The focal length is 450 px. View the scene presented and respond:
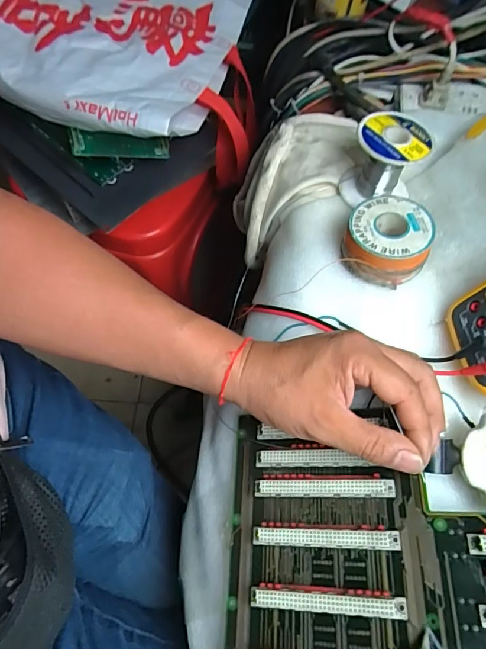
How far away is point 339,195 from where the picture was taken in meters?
0.429

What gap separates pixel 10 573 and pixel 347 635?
0.220 meters

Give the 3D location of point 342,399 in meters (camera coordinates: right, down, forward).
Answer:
(0.063, 0.048, 0.283)

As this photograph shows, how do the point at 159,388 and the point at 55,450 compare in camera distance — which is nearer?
the point at 55,450

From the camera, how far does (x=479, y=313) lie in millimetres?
333

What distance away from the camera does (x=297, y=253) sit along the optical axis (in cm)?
40.1

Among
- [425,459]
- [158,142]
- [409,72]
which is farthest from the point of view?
[158,142]

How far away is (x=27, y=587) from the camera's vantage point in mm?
281

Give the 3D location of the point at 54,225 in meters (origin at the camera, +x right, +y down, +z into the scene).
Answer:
(-0.128, -0.067, 0.303)

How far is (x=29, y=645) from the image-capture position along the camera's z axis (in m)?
0.294

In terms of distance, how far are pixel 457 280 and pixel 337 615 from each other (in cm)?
26.4

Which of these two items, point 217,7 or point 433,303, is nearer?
point 433,303

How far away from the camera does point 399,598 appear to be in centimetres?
26.1

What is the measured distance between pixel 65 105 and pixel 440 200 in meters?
0.406

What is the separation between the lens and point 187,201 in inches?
27.03

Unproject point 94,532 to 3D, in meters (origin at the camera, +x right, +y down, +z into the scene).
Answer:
(-0.130, 0.183, 0.394)

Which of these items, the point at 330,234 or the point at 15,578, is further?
the point at 330,234

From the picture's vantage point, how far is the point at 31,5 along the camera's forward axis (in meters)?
0.547

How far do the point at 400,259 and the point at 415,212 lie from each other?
0.050 metres

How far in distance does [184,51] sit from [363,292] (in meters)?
0.408

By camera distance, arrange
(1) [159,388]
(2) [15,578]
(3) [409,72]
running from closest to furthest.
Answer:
(2) [15,578], (3) [409,72], (1) [159,388]

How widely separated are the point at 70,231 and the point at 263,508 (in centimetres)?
23.5

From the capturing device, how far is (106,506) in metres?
0.398
